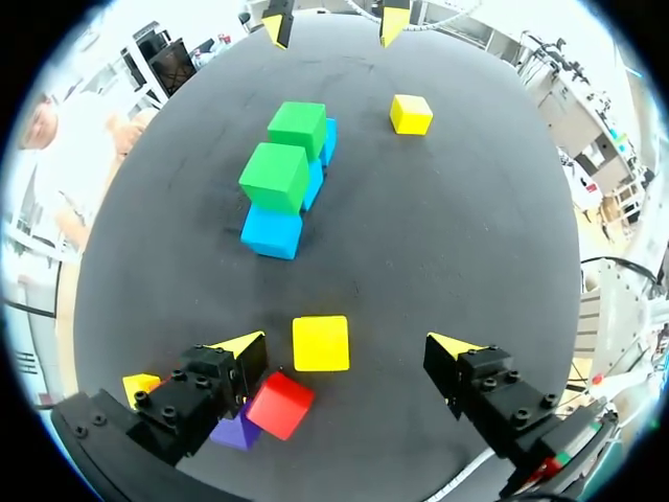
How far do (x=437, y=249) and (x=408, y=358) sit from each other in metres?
0.083

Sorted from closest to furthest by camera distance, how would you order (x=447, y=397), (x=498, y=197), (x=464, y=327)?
(x=447, y=397) < (x=464, y=327) < (x=498, y=197)

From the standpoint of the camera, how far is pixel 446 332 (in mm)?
141

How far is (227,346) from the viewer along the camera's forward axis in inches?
3.02

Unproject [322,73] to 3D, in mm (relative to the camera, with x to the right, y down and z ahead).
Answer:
(-29, -240, 216)

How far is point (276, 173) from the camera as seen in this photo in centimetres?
10.5

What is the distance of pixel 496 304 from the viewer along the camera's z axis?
5.74 inches

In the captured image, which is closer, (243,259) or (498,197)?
(243,259)

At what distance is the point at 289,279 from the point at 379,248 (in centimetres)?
6.8

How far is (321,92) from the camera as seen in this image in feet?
0.667

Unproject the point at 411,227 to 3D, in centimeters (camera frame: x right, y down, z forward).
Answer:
(5.1, -2.1, 16.1)

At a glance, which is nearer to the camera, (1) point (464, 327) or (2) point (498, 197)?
(1) point (464, 327)

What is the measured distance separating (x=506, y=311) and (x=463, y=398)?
0.124m

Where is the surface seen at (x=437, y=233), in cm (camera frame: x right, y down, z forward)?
(7.2, -1.7, 16.0)

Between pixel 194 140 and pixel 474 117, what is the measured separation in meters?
0.342

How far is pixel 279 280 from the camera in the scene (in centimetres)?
14.9

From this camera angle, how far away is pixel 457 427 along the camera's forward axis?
0.118 m

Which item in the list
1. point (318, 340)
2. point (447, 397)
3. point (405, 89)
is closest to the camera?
point (447, 397)

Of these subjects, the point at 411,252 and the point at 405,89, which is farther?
the point at 405,89

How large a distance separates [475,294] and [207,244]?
217 millimetres

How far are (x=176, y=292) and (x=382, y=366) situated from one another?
0.173 metres

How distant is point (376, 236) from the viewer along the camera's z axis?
0.158 meters

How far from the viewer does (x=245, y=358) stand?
0.076 meters
